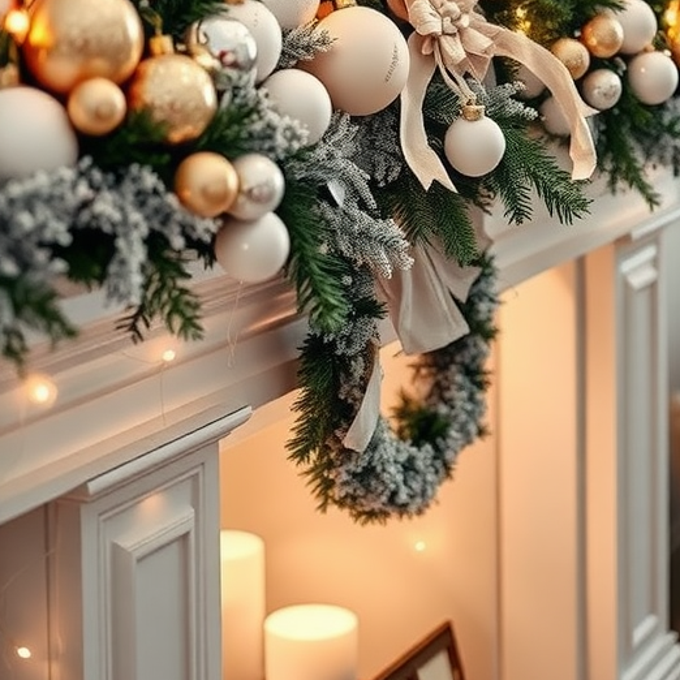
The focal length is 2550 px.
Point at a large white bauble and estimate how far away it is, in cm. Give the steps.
Position in the image: (362, 60)
Edges: (357, 7), (366, 116)
Span in pixels = √((366 - 357)² + (116 - 7)²) = 109 px
True span ≈ 9.1 cm
Distance = focal length × true span / span in pixels = 2550 × 9.1 / 109 = 212.9 cm
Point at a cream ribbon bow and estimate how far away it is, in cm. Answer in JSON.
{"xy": [473, 57], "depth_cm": 233.4}
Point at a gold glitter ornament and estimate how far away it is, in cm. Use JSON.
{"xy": [82, 31], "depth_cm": 179.0}
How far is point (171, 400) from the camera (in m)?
2.09
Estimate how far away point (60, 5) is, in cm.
180.1
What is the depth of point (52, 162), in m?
1.78
